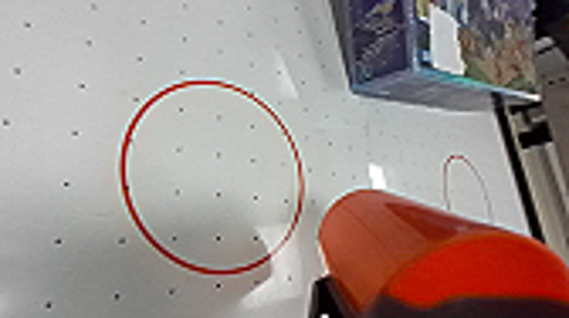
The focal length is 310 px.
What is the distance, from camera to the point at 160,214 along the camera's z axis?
156 mm

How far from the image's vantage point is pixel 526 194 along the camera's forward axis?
47.4 centimetres

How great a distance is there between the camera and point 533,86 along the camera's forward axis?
1.449ft

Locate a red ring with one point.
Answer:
(211, 177)

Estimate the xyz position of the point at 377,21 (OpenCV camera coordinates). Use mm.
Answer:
(78, -114, 255)

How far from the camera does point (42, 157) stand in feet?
0.435

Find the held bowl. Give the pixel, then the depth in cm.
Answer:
(441,255), 9.8 cm

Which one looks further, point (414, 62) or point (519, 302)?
point (414, 62)

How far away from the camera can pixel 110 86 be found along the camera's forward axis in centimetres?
15.7

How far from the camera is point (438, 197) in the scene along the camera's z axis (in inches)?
12.91

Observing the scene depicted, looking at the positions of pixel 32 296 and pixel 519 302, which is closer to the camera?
pixel 519 302

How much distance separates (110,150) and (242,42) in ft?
0.389

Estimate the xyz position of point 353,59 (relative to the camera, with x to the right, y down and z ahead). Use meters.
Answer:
(0.062, -0.090, 0.275)

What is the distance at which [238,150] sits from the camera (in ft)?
0.635

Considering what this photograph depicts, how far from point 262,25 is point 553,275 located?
0.726 feet

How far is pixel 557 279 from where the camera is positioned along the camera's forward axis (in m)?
0.096

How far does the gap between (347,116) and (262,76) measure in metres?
0.088

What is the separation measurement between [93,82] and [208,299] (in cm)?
12.4

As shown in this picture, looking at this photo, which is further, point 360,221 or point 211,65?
point 211,65
